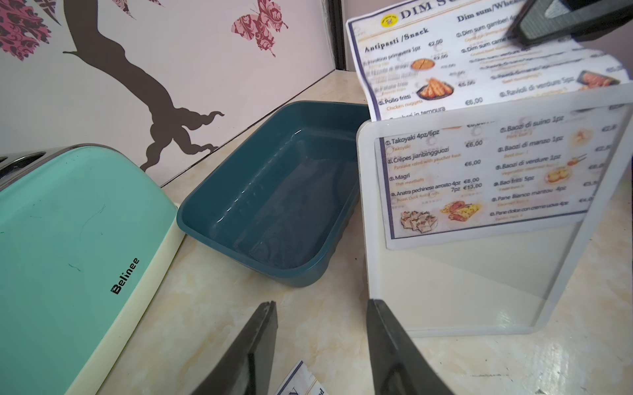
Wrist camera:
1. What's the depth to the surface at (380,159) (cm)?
13.5 cm.
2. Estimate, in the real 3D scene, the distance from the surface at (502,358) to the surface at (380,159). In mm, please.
237 mm.
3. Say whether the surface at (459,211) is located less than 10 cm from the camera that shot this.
No.
